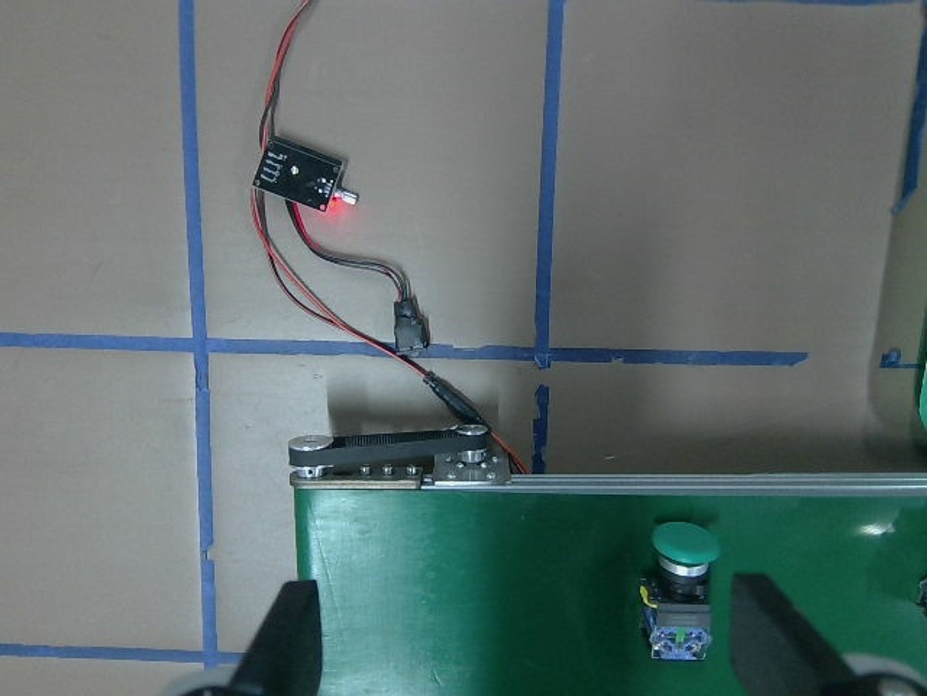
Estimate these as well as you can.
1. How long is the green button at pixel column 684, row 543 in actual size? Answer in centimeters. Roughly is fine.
4
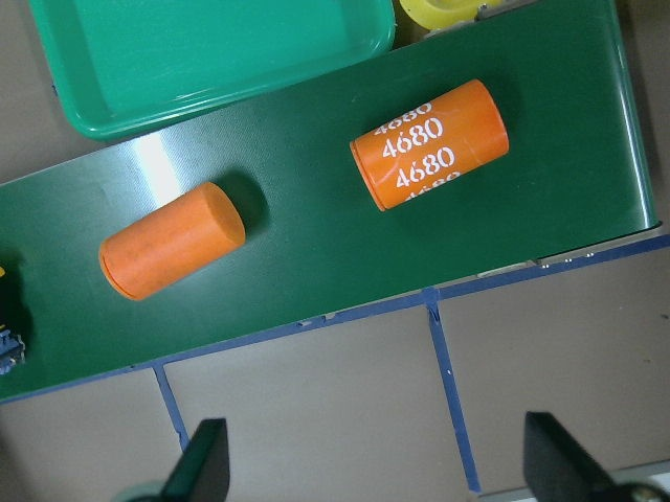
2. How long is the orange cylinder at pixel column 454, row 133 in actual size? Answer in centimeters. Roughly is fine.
8
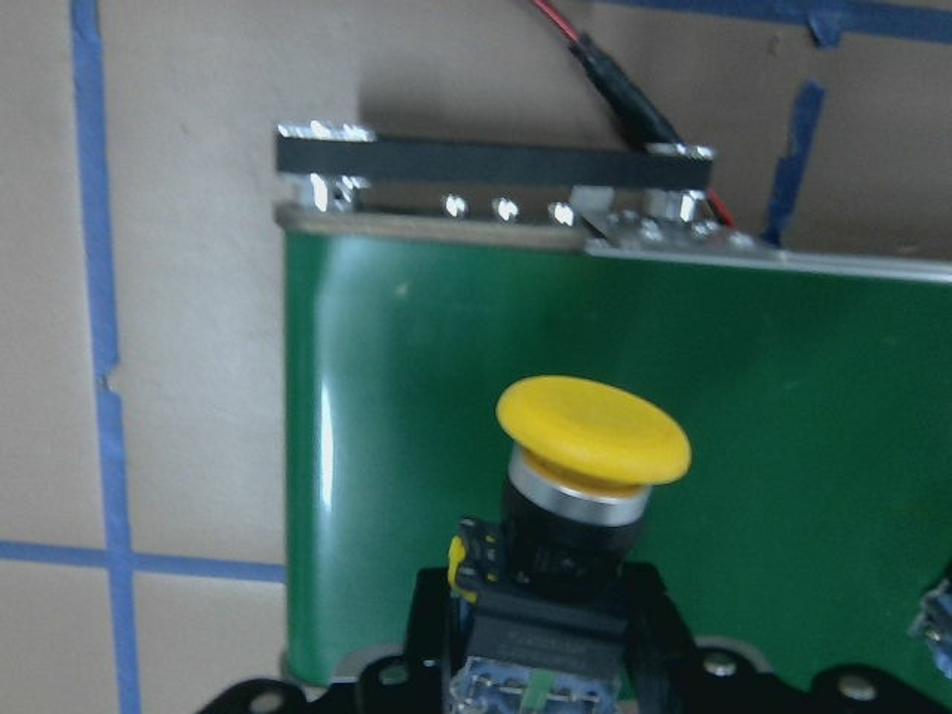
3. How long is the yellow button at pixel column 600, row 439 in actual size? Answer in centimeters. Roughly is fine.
4
